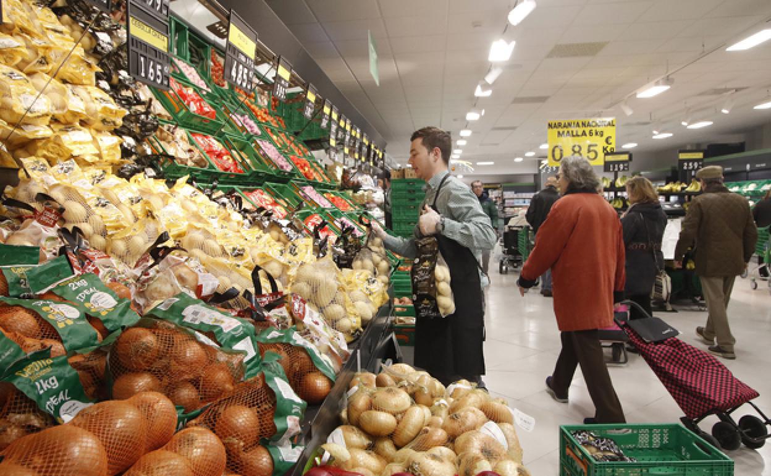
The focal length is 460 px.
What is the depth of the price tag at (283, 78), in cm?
345.5
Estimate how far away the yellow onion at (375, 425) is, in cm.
127.2
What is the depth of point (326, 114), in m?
4.965
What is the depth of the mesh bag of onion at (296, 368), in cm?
116.7
